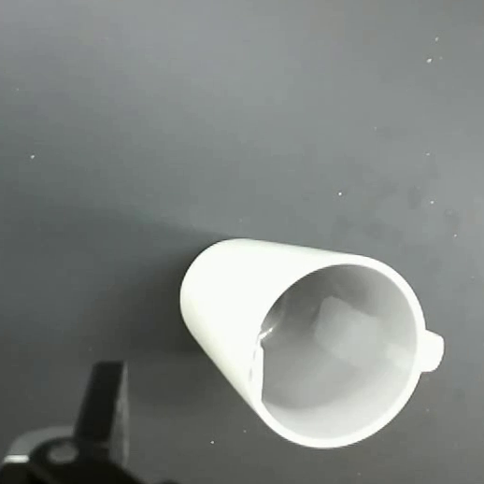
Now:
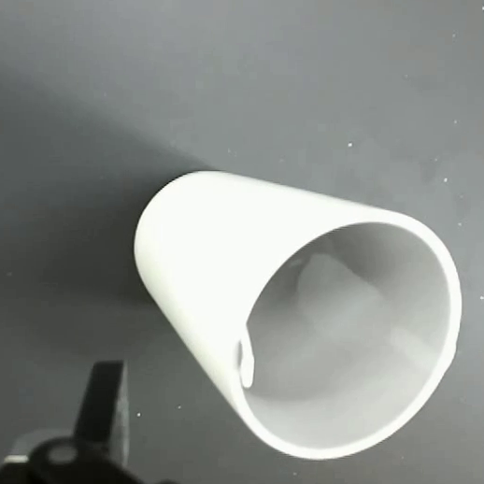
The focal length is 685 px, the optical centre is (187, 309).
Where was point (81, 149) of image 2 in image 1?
[124, 242]
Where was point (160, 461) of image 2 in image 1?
[233, 478]
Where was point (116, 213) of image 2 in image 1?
[159, 285]
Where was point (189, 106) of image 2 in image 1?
[201, 193]
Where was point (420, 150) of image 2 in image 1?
[403, 185]
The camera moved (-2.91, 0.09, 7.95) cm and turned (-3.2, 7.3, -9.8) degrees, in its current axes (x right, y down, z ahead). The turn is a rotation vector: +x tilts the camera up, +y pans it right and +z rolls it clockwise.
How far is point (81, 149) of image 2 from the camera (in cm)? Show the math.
Same point in image 1: (124, 242)
Lens distortion: small
Without the rotation = (124, 242) rotated by (3.2, -7.3, 9.8) degrees = (50, 184)
Parallax in y = 184 - 149 = 35 px
Pixels from centre = 184 - 309 = -125 px
Depth = (focal length · move down - pixels from centre · move ahead) / parallax = (685 · 0.09 - (-125) · 7.95) / 35 = (61.65 - (-993.75)) / 35 = 1055.4 / 35 = 30.2 cm
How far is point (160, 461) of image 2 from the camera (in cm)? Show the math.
Same point in image 1: (233, 478)
Lens distortion: small
Without the rotation = (233, 478) rotated by (3.2, -7.3, 9.8) degrees = (120, 436)
Parallax in x = 120 - 160 = -40 px
Pixels from centre = 120 - 187 = -67 px
Depth = (focal length · move right - pixels from centre · move ahead) / parallax = (685 · (-2.91) - (-67) · 7.95) / (-40) = (-1993.35 - (-532.65)) / (-40) = -1460.7 / (-40) = 36.5 cm
